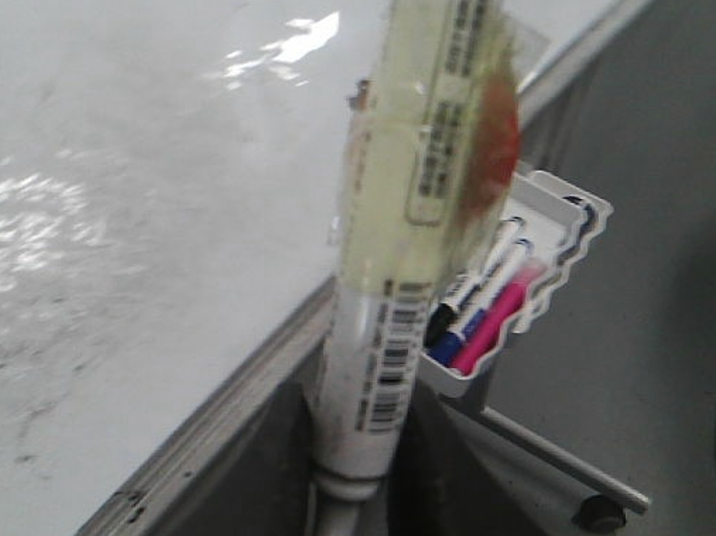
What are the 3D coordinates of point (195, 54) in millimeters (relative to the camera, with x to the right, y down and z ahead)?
(-64, -84, 271)

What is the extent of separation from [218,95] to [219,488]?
0.221 m

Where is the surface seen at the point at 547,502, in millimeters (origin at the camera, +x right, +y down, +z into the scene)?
(318, 394, 1197)

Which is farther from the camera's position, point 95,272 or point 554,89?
point 554,89

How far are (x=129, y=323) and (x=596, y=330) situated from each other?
134.2 cm

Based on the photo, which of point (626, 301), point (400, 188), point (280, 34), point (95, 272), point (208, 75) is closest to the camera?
point (400, 188)

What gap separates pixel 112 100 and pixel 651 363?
136.6 cm

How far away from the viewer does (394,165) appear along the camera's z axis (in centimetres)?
9.0

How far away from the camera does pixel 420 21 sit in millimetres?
84

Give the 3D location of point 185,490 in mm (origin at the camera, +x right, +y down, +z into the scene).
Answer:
(-61, 79, 253)

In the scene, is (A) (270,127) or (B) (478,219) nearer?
(B) (478,219)

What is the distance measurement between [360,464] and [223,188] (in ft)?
0.629

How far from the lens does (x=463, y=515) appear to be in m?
0.078

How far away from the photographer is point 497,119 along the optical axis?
9.8 cm

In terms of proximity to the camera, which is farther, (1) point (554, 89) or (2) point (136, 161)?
(1) point (554, 89)

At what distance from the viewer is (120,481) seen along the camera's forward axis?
242 mm

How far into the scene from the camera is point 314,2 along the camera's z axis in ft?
1.023

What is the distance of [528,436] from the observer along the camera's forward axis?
1.251m

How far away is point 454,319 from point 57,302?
317mm

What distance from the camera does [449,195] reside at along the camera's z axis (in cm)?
9.4

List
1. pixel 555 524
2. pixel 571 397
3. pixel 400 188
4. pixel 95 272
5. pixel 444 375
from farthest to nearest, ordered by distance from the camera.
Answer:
1. pixel 571 397
2. pixel 555 524
3. pixel 444 375
4. pixel 95 272
5. pixel 400 188

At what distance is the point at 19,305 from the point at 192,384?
6.8 centimetres

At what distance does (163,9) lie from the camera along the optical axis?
0.261 metres
